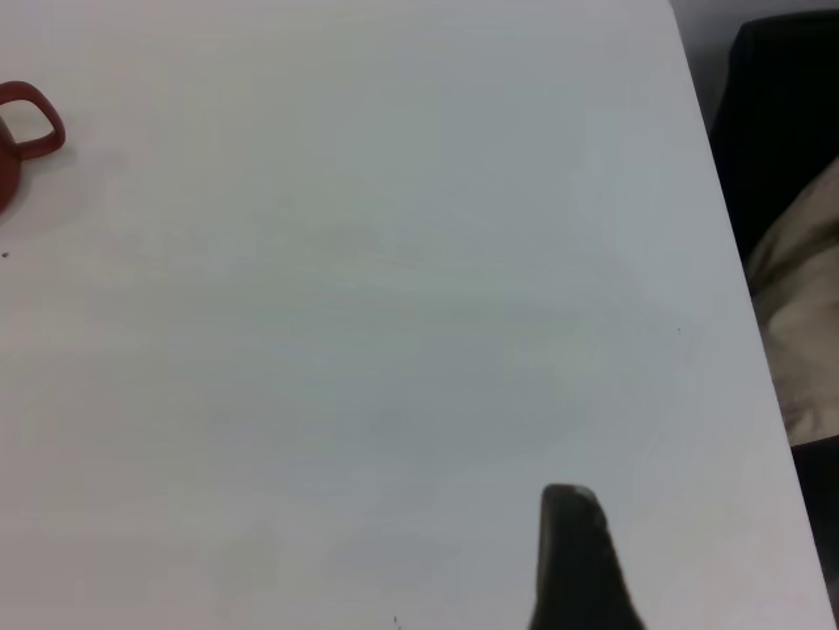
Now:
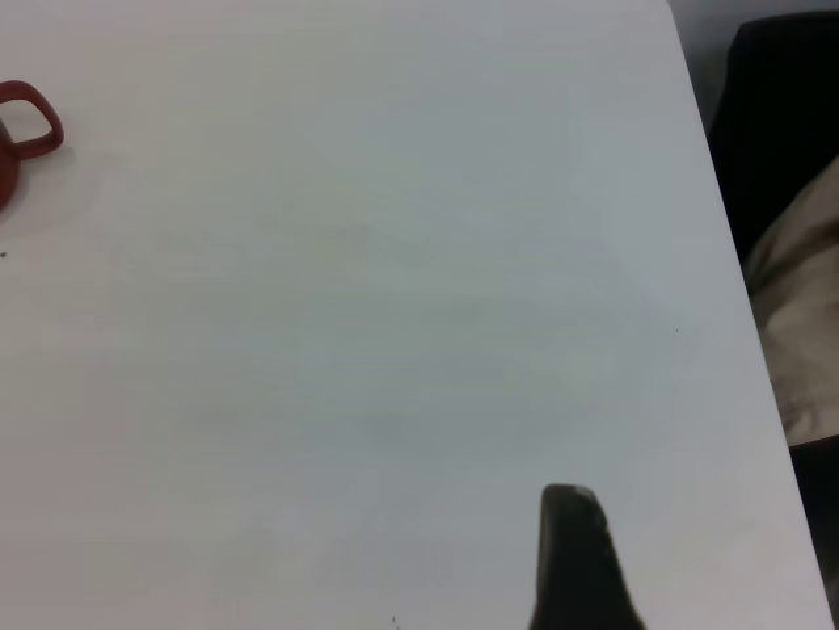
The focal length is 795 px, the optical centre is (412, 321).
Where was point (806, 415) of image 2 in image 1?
[808, 415]
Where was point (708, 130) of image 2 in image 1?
[710, 130]
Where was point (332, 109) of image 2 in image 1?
[333, 109]
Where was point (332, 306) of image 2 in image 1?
[333, 306]
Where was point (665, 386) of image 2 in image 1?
[666, 386]
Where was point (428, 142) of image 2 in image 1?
[428, 142]
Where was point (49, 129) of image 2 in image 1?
[51, 129]
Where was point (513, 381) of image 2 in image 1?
[514, 380]
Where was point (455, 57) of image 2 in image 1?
[456, 56]
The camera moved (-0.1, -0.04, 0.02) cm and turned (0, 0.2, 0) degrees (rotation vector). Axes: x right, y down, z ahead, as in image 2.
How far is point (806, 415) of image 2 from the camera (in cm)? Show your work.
In image 1: (808, 415)
Lens distortion: small
Without the rotation = (808, 415) rotated by (0, -0.2, 0) degrees = (805, 415)
Shift in x = 805 - 806 = -1 px, too small to triangulate
Estimated depth ≈ 64.9 cm
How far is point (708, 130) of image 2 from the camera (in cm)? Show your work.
In image 1: (710, 130)
Lens distortion: small
Without the rotation = (710, 130) rotated by (0, -0.2, 0) degrees = (707, 130)
Shift in x = 707 - 708 = -1 px, too small to triangulate
Estimated depth ≈ 79.9 cm
